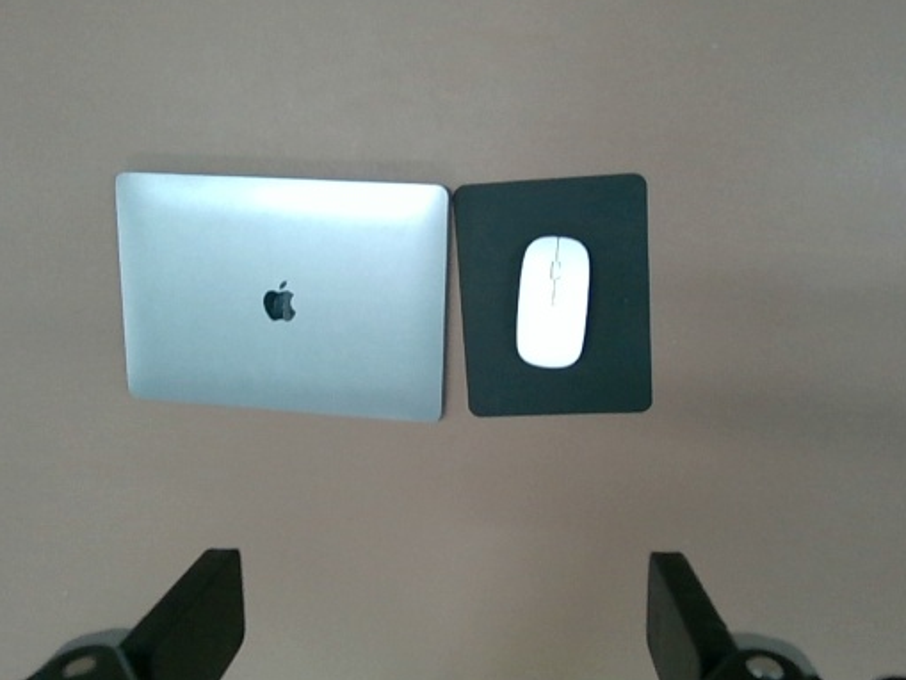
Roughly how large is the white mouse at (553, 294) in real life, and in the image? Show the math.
Actual span ≈ 11.5 cm
Edges: (548, 368), (557, 236)
Span in pixels = √((557 - 548)² + (368 - 236)²) = 132 px
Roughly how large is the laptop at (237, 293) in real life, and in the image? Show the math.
Actual span ≈ 30.7 cm
Edges: (122, 289), (446, 303)
Span in pixels = √((446 - 122)² + (303 - 289)²) = 324 px
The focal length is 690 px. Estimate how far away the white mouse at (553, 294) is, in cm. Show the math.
Distance = focal length × actual span / span in pixels = 690 × 11.5 / 132 = 60.1 cm
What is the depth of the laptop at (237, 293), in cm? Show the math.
Distance = focal length × actual span / span in pixels = 690 × 30.7 / 324 = 65.4 cm
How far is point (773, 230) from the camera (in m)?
0.58
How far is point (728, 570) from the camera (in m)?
0.64
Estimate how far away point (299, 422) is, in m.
0.65
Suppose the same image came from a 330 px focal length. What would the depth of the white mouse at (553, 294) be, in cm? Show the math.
Distance = focal length × actual span / span in pixels = 330 × 11.5 / 132 = 28.8 cm
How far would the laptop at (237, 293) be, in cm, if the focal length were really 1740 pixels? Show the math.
Distance = focal length × actual span / span in pixels = 1740 × 30.7 / 324 = 164.9 cm
